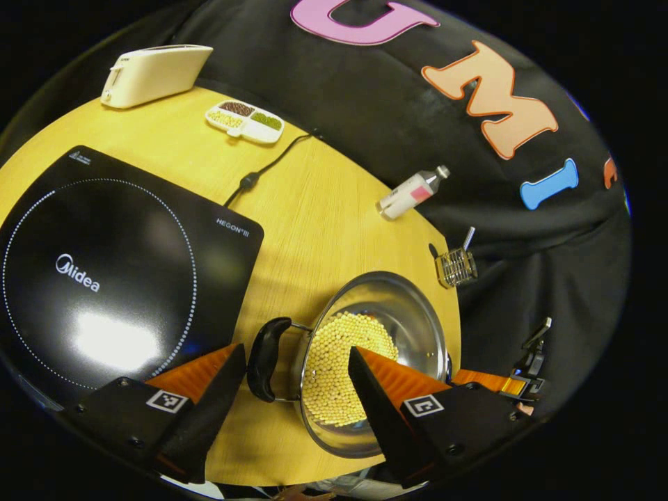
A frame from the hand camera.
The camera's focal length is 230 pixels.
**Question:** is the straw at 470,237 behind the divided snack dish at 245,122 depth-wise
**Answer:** Yes

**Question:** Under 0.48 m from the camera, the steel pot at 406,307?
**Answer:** Yes

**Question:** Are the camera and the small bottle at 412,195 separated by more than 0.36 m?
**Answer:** Yes

